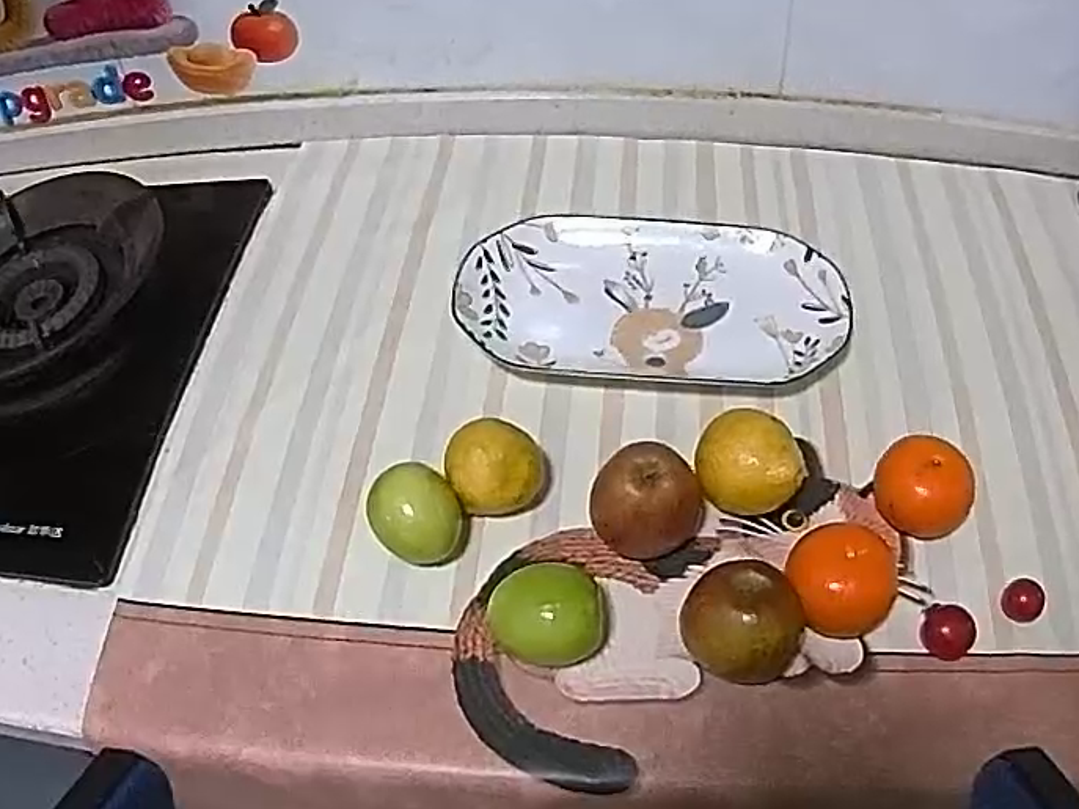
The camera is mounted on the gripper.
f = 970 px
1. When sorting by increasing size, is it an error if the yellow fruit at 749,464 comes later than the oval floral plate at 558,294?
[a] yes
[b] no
[a] yes
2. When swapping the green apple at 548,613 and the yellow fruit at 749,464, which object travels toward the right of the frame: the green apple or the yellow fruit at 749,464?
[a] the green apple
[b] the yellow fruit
[a] the green apple
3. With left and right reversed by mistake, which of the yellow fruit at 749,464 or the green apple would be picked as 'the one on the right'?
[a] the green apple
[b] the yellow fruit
[a] the green apple
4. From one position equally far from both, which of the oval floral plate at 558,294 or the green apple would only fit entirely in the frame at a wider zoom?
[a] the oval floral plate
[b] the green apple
[a] the oval floral plate
